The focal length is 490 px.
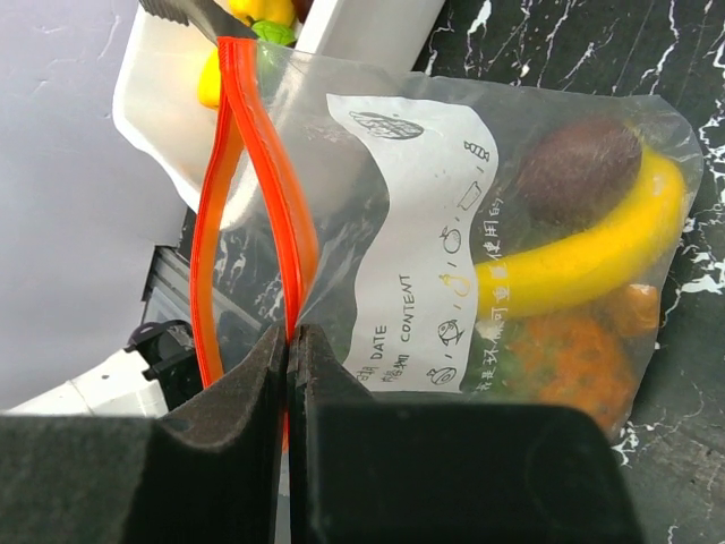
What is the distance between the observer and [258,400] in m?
0.088

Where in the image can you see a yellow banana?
[589,255]

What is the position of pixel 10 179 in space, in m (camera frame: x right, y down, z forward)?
(-0.436, -0.115, 0.568)

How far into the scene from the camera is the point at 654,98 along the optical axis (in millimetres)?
336

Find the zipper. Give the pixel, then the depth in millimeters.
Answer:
(273, 193), 135 millimeters

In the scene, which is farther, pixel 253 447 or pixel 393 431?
pixel 253 447

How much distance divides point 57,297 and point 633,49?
2.356 feet

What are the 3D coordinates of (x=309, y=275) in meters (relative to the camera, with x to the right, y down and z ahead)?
(-0.015, 0.001, 0.135)

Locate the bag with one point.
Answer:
(427, 227)

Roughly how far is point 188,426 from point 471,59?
0.422 metres

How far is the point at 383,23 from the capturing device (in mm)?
389

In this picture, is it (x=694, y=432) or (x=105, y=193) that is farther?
(x=105, y=193)

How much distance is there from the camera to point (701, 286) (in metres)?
0.312

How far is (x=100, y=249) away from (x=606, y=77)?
2.127 ft

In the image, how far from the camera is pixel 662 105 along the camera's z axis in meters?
0.331

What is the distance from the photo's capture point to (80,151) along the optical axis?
0.614 metres

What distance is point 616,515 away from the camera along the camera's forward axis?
0.100 feet

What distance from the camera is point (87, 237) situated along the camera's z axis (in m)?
0.662

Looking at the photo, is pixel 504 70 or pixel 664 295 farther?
pixel 504 70

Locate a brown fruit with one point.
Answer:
(579,170)

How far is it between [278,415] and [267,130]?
8.0 cm
